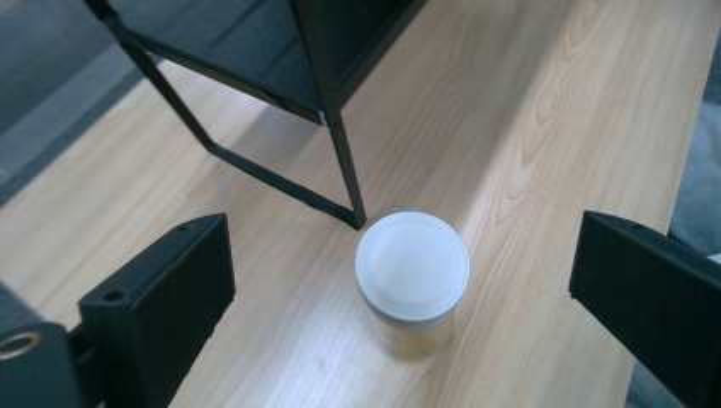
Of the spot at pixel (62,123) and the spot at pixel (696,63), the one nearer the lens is the spot at pixel (696,63).
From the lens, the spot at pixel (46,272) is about 0.414 m away.
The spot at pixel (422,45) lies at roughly 0.519 m from the camera.
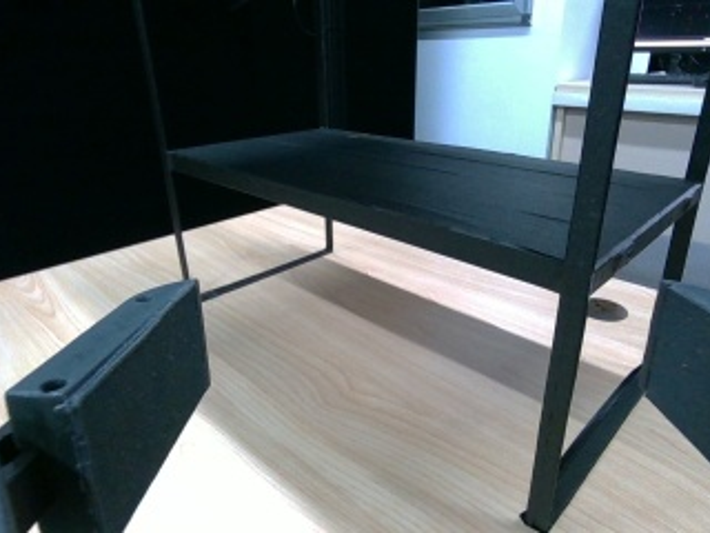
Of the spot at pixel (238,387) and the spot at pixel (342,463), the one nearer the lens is the spot at pixel (342,463).
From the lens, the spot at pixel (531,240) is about 0.176 m away.
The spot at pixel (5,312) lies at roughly 0.410 m from the camera.
